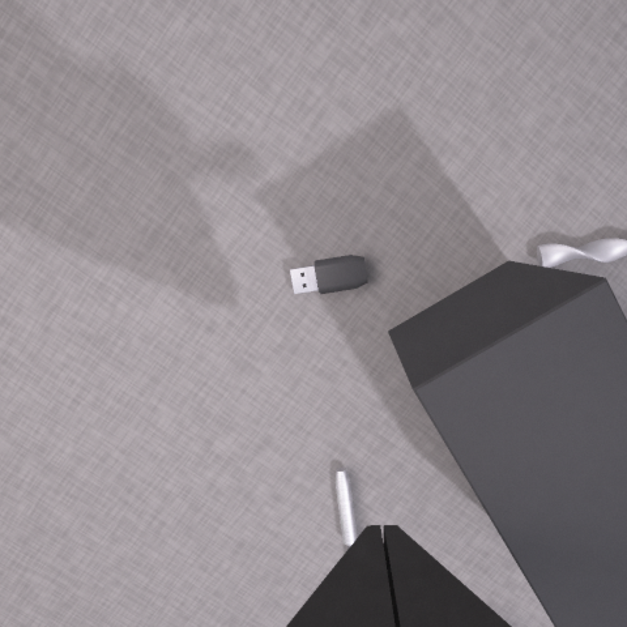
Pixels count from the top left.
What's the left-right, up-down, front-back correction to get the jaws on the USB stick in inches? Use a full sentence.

For the jaws to reach the USB stick, they need to travel 0.7 inches to the left, 3.0 inches up and 3.5 inches forward.

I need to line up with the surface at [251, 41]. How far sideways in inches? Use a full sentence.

Compared with the fingertips, the surface at [251, 41] sits off to the side by 2.1 inches to the left.

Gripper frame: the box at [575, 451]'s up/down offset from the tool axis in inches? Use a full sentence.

From the hand camera's perspective, the box is offset from the gripper centerline by 1.0 inches up.

